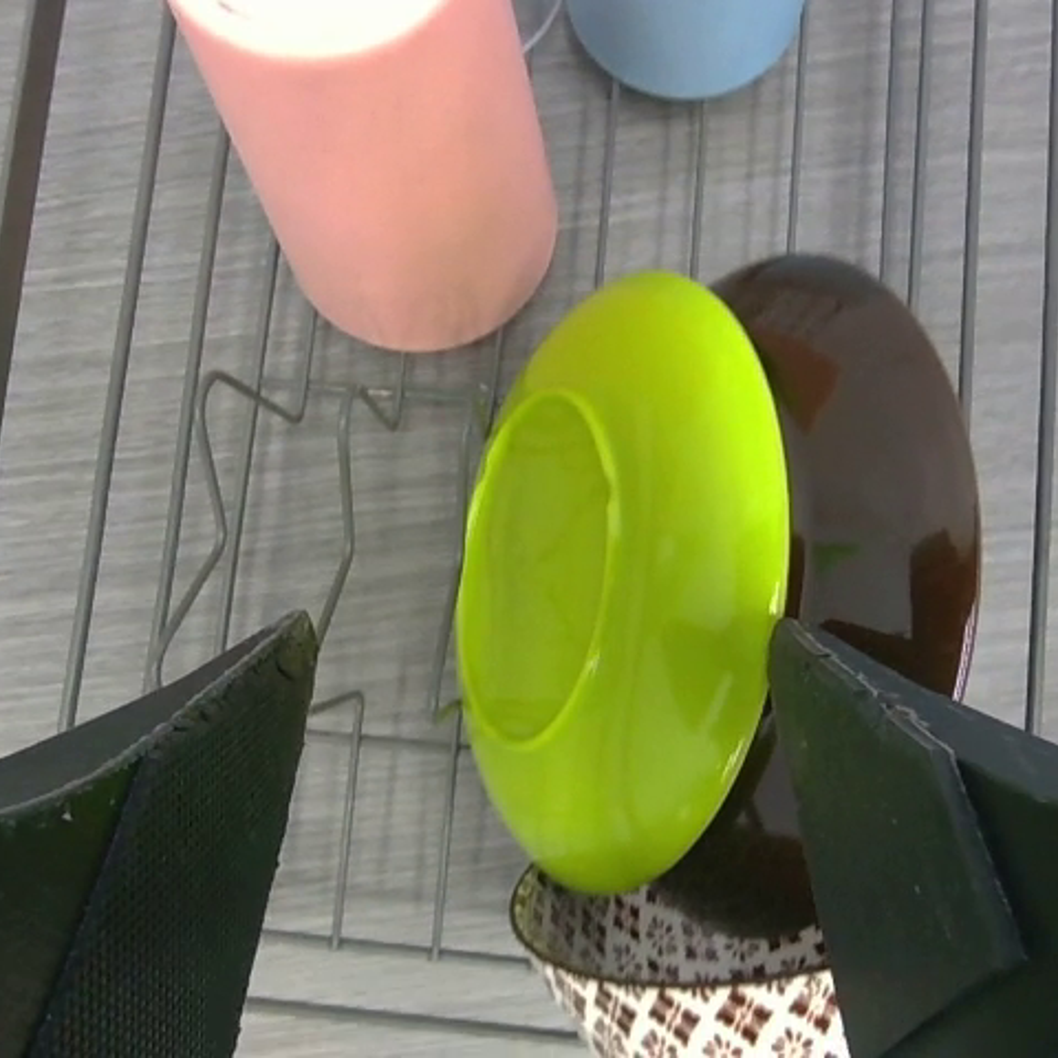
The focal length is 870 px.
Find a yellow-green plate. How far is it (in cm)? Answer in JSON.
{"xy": [620, 600], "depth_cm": 16.6}
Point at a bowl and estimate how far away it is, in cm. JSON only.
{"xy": [616, 946], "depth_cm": 18.0}
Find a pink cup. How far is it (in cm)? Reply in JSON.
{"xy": [380, 120], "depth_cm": 16.1}
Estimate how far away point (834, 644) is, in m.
0.129
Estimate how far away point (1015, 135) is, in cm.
30.0
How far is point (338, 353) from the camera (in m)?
0.295
